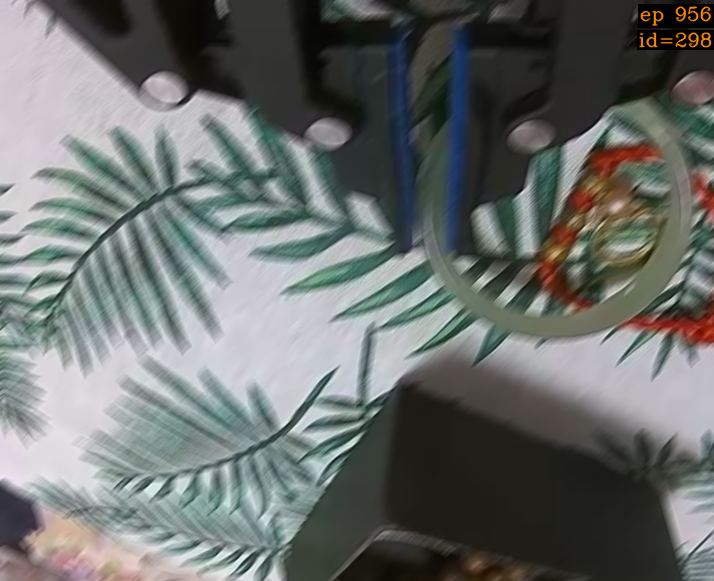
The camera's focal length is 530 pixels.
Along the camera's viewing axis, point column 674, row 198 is 4.6 inches out.
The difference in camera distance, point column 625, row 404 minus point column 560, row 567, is 1.3 inches.
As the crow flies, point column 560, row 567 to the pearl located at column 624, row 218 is 4.1 inches.
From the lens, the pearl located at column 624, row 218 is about 5.0 inches away.
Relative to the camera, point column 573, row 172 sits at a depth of 5.0 inches.
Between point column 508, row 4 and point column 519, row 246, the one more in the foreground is point column 508, row 4.
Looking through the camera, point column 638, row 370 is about 6.2 inches away.
